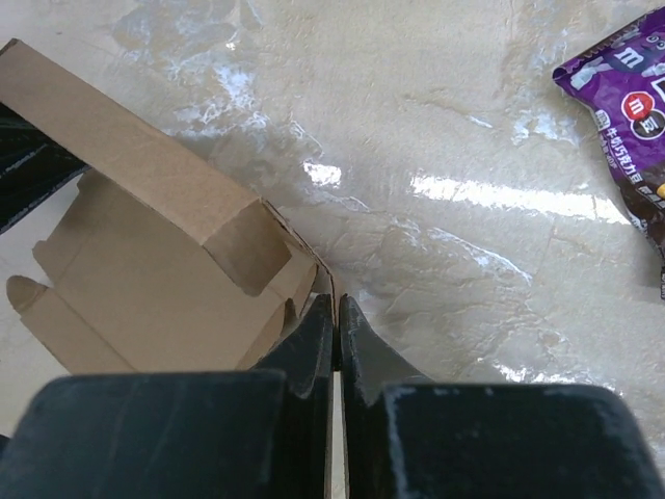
Tell me: the surface at column 456, row 386 or the surface at column 645, row 398, which is nearer the camera?
=> The surface at column 456, row 386 is in front.
What's the as-the-crow-flies distance from the surface at column 645, row 398 to the surface at column 508, row 250?
=> Looks like 85 mm.
What's the depth to the surface at column 566, row 66?
=> Its depth is about 159 mm.
what is distance of the surface at column 601, row 131 to the camera
=> Looks like 164 mm.
Not the pixel distance, the real one: how far is the surface at column 601, row 131 from the surface at column 566, row 66?
=> 30 mm
Does the surface at column 447, row 220 fall at a range of less than 250 mm from the camera? Yes or no?
=> Yes.
